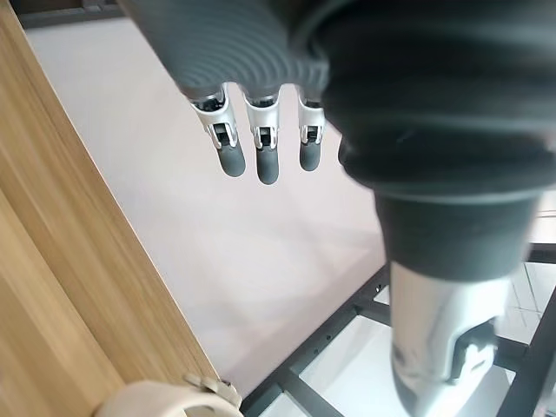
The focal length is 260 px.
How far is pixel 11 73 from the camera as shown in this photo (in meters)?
0.129

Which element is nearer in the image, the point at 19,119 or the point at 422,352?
the point at 422,352

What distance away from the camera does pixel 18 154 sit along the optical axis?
0.437ft

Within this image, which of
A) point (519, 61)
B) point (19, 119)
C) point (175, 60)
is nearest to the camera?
point (519, 61)

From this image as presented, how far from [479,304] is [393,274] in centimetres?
2.1

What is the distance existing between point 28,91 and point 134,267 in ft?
0.358

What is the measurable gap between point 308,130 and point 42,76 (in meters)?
0.147

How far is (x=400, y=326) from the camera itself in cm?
9.2

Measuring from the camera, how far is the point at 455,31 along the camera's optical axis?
0.043 meters

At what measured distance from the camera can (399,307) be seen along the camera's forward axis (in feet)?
0.289

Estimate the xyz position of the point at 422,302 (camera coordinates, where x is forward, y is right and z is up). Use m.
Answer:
(0.075, 0.040, -0.025)

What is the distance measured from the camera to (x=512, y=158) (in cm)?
4.9

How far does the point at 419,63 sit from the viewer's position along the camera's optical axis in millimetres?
46

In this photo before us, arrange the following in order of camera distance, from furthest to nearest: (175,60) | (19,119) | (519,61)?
(19,119) > (175,60) > (519,61)

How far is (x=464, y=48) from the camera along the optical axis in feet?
0.139

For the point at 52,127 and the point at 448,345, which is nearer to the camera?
the point at 448,345

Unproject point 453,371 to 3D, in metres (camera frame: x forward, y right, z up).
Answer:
(0.079, 0.051, -0.047)

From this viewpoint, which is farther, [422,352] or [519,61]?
[422,352]

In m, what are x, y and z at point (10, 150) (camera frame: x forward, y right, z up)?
(0.131, -0.141, 0.034)

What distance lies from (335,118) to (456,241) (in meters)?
0.039

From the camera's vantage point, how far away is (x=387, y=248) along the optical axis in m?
0.076

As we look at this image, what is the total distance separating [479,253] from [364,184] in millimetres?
30

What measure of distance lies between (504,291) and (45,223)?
0.659 feet
